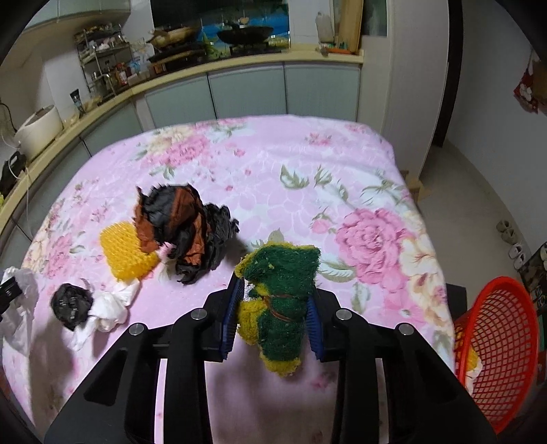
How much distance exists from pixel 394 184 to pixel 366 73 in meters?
0.88

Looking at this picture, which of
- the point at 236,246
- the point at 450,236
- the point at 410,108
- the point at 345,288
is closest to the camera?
the point at 345,288

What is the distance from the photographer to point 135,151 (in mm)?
328

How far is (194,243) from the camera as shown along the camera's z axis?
0.524 feet

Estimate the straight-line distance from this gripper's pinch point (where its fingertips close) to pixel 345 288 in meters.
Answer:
0.06

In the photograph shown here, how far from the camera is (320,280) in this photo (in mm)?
153

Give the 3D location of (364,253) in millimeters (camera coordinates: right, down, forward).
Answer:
(77, 25, 161)

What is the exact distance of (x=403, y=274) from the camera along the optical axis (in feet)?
0.47

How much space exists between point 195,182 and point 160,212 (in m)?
0.12

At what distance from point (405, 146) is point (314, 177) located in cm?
86.9

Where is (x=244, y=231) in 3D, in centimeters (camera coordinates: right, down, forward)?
(-2.4, 0.7, 19.1)

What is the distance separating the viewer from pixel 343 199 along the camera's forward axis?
204 mm

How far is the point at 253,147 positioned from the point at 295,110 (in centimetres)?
82.3

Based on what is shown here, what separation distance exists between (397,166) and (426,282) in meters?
0.97

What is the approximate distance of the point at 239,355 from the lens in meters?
0.12

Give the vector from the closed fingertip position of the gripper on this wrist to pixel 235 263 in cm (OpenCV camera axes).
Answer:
(-3.1, -0.4, 4.2)

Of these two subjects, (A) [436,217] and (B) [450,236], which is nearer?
(B) [450,236]

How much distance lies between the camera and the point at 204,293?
15.5 cm

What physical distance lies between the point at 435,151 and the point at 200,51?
7.065 feet

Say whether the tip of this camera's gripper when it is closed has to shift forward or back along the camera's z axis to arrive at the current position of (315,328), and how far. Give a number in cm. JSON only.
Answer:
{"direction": "back", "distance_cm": 5.3}

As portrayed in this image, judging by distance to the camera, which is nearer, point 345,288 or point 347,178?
point 345,288

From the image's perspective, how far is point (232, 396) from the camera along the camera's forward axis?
10.2 cm

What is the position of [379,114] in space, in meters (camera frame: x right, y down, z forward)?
(0.466, -0.471, 0.727)

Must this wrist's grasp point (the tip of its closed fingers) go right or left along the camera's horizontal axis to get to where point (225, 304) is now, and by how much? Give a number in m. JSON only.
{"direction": "left", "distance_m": 0.021}

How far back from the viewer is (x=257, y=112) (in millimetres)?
949

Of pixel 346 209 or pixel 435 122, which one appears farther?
pixel 435 122

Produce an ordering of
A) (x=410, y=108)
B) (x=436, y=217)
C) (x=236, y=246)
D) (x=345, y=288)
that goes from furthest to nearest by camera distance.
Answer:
(x=436, y=217), (x=410, y=108), (x=236, y=246), (x=345, y=288)
